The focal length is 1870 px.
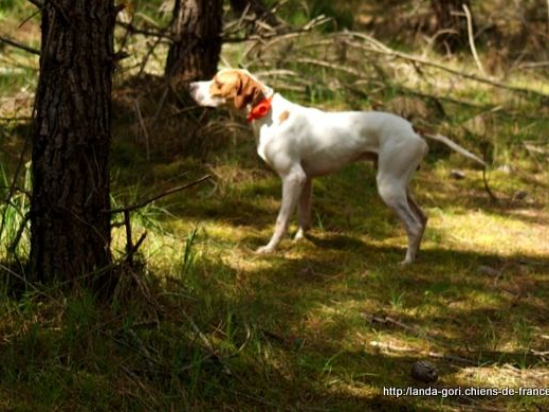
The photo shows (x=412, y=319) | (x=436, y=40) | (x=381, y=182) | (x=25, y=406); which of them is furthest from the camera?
(x=436, y=40)

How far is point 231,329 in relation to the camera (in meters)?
9.01

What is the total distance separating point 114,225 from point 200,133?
6.49 metres

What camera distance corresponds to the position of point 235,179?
14787mm

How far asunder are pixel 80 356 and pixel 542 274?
5178 mm

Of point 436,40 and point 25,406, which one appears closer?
point 25,406

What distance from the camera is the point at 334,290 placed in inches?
450

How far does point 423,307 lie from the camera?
11.0 meters

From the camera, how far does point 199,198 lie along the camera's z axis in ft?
46.5

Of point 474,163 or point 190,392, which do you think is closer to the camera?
point 190,392

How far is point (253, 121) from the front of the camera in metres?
12.9

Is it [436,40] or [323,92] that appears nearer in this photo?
[323,92]

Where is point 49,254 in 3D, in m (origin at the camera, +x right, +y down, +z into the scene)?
(-1.07, 0.23, 8.84)

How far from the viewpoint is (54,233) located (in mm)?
8795

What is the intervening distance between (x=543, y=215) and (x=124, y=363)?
7.71m

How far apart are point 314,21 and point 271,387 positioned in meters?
8.44

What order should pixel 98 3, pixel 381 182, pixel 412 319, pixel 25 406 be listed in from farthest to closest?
pixel 381 182
pixel 412 319
pixel 98 3
pixel 25 406

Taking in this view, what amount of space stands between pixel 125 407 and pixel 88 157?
5.31 feet

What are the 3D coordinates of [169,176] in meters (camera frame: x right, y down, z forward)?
(-0.82, -0.23, 14.66)

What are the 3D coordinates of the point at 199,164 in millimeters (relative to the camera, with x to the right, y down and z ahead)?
(-604, -332, 15057)

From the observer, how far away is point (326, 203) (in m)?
14.7

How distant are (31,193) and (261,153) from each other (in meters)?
3.94

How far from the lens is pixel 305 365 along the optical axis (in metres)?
8.84
